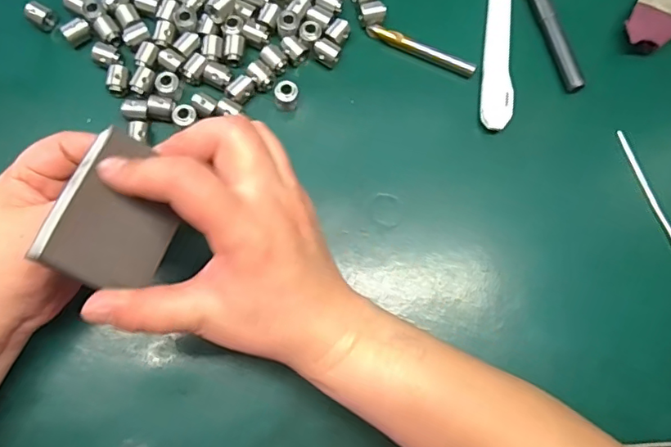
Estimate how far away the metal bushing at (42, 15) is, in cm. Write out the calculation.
Edges: (24, 5), (55, 26)
Real span ~ 2.7 cm
Span in pixels = sqrt((55 - 24)**2 + (26 - 5)**2) = 37 px
Focal length ~ 510 px
Depth = focal length * real span / span in pixels = 510 * 2.7 / 37 = 37.2 cm
